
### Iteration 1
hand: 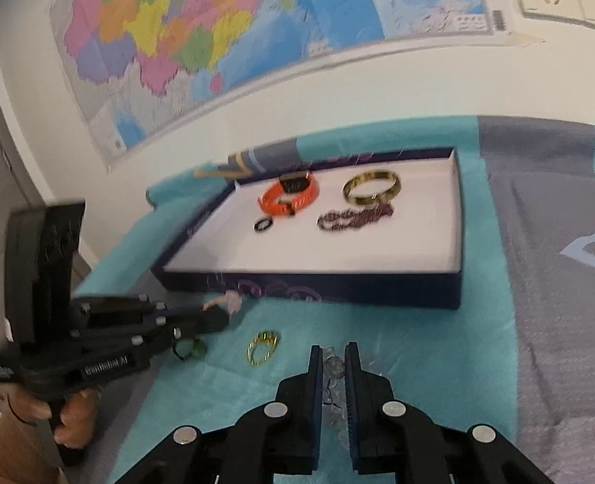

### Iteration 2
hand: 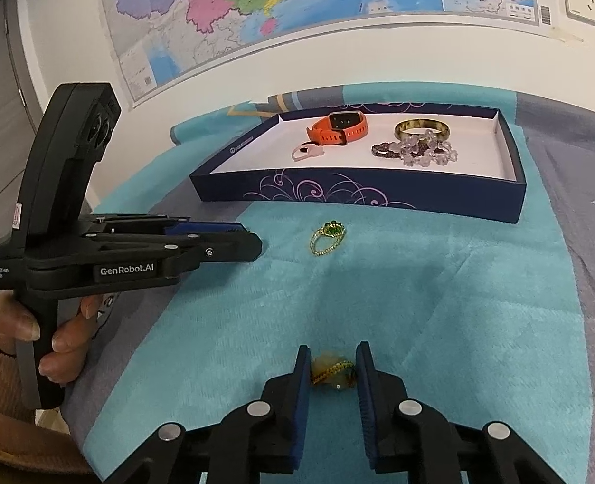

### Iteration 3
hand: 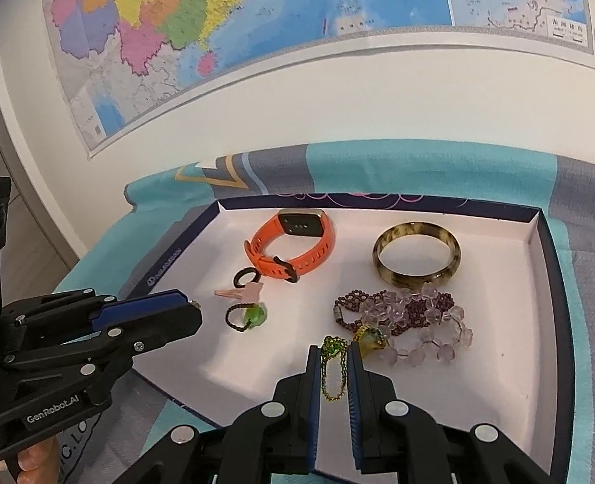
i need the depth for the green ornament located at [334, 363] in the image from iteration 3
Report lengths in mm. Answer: It's about 119 mm away.
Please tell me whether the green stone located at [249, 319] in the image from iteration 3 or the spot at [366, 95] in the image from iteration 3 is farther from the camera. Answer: The spot at [366, 95] in the image from iteration 3 is deeper.
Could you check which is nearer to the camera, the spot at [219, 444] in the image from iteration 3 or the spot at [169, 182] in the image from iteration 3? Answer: The nearer one is the spot at [219, 444] in the image from iteration 3.
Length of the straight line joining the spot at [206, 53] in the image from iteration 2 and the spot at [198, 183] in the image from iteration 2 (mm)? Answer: ~387 mm
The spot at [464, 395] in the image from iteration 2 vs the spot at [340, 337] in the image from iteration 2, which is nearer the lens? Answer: The spot at [464, 395] in the image from iteration 2 is in front.
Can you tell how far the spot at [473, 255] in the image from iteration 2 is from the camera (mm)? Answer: Roughly 146 mm.
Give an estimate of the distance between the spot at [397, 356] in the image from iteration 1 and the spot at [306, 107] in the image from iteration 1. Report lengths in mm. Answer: They're about 367 mm apart.
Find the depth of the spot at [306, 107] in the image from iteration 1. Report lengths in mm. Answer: Estimated at 398 mm.
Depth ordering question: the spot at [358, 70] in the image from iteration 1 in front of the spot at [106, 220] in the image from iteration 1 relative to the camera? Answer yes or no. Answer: yes
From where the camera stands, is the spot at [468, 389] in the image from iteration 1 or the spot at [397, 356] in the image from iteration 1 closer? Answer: The spot at [468, 389] in the image from iteration 1, I think.
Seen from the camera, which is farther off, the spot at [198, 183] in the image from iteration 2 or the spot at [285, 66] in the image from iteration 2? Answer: The spot at [285, 66] in the image from iteration 2.
